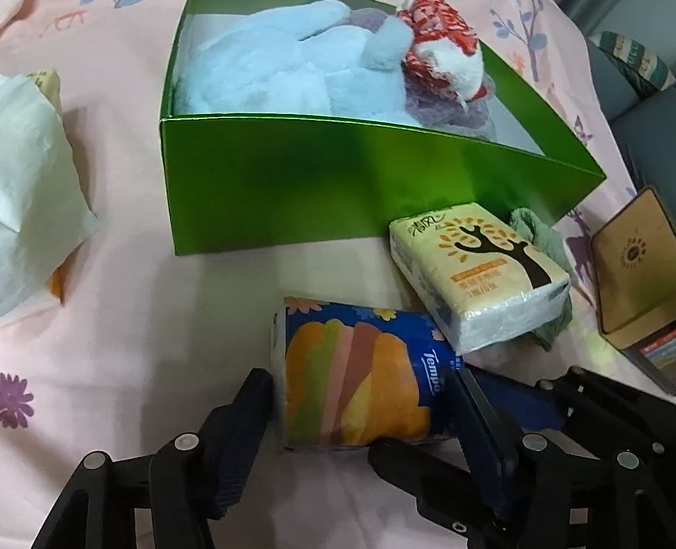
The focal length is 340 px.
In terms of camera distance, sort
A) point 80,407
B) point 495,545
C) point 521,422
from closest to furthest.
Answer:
1. point 495,545
2. point 80,407
3. point 521,422

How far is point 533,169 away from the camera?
0.15 meters

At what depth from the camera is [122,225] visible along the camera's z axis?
0.435ft

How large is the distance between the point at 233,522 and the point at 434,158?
15.4cm

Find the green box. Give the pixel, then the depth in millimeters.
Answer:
[365,185], 131 millimeters

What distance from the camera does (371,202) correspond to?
0.14 metres

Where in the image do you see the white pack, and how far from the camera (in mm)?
(481, 274), 111 mm

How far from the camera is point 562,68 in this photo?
0.41 metres

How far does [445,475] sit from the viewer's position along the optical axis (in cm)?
8.4

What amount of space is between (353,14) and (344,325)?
144 mm

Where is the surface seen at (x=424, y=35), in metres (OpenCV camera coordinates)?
(0.041, -0.121, 0.137)

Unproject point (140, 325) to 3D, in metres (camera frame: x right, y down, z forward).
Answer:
(-0.077, 0.019, 0.116)

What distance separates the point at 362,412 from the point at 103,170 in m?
0.17

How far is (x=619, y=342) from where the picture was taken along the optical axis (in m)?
0.19

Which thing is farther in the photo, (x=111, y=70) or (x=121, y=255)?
(x=111, y=70)

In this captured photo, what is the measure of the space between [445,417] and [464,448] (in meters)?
0.02

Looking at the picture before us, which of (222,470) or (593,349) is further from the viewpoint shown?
(593,349)

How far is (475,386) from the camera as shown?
0.10 meters

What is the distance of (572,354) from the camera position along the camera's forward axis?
6.96 inches
